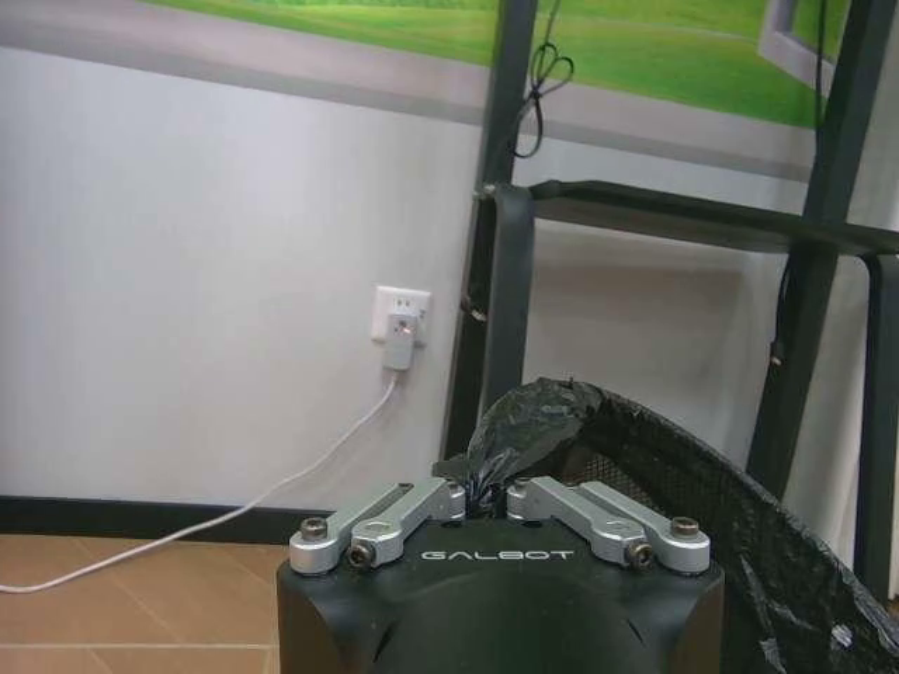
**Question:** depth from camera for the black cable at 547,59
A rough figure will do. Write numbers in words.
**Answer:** Eighty-three centimetres

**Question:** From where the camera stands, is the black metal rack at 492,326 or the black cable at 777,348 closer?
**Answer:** The black metal rack

